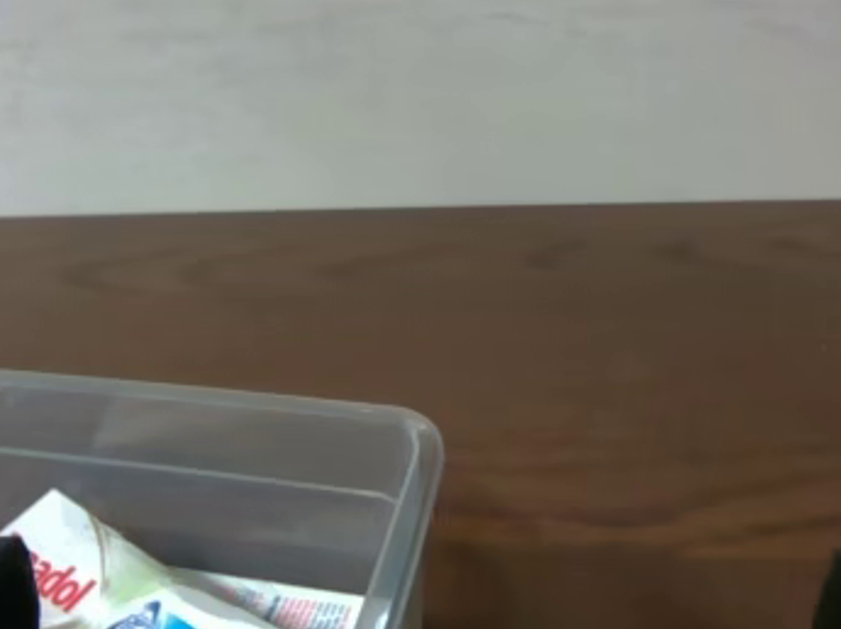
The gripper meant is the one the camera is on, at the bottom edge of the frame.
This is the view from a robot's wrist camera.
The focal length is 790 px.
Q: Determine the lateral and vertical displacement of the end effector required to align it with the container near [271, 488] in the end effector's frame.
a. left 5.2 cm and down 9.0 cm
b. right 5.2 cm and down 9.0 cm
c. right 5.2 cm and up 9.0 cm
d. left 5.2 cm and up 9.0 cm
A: a
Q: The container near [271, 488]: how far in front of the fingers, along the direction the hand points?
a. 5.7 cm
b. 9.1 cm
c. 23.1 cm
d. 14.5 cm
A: d
